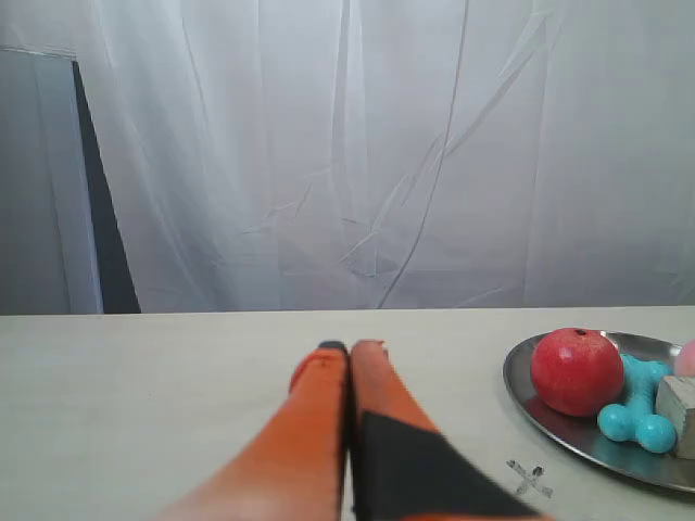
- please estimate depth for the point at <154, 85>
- 76 centimetres.
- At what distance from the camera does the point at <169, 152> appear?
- Estimated at 80 centimetres.
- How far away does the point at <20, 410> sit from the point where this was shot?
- Its depth is about 50 centimetres.
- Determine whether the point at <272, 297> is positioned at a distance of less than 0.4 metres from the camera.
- no
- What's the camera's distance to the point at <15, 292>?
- It's roughly 92 centimetres from the lens.
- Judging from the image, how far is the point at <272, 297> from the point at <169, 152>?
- Around 27 centimetres, point to point.
